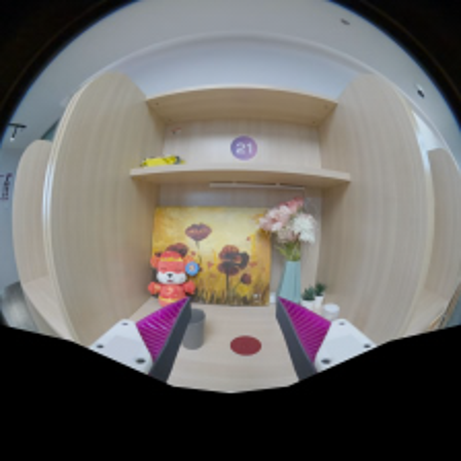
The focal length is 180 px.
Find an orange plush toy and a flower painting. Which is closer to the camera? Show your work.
Orange plush toy: pixel (173, 270), depth ≈ 61.5 cm
Flower painting: pixel (233, 254), depth ≈ 70.5 cm
Compare the depths: 61.5 < 70.5
Answer: orange plush toy
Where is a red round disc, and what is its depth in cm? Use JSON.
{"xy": [241, 344], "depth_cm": 44.2}
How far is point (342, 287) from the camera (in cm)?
51.4
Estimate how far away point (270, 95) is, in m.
0.510
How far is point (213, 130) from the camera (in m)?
0.741
